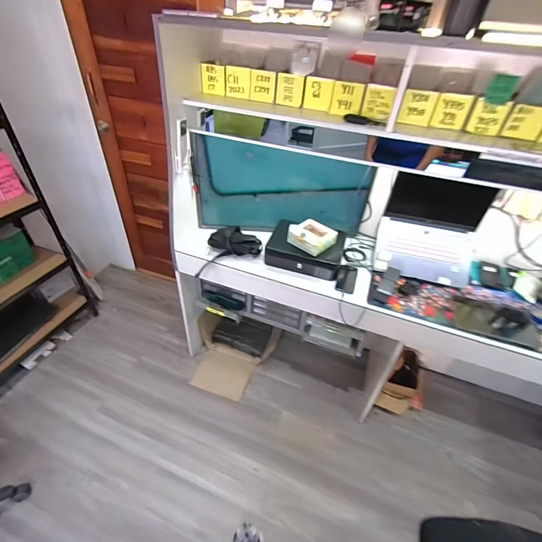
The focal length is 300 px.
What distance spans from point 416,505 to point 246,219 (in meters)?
1.439

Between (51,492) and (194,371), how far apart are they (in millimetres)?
737

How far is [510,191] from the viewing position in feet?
3.607

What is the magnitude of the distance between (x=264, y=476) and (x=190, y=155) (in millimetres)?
1393

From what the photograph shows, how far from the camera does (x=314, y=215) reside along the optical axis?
4.409 ft

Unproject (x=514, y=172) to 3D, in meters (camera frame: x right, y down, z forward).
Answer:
(1.340, -0.540, 1.714)

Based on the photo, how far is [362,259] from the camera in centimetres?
124.5

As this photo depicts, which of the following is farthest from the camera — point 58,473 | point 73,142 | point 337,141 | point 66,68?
point 337,141

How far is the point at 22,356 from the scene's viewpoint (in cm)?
150.5

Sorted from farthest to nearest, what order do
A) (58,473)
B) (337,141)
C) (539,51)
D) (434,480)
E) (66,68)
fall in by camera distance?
(337,141), (66,68), (434,480), (58,473), (539,51)

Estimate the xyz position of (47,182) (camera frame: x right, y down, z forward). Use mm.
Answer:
(-1301, -511, 1755)

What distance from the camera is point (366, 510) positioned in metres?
1.258

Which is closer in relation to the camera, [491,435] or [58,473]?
[58,473]

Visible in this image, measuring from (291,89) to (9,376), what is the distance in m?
1.810

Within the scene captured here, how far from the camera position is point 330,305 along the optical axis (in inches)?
42.75

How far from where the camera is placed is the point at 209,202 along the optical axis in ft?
4.319

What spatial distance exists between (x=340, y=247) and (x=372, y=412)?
2.881 ft

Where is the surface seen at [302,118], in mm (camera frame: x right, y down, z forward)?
(108, -527, 1065)

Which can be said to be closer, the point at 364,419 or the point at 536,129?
the point at 536,129

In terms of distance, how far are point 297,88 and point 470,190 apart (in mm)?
748

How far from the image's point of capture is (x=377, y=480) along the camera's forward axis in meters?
1.363

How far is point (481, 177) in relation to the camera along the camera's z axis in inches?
70.64
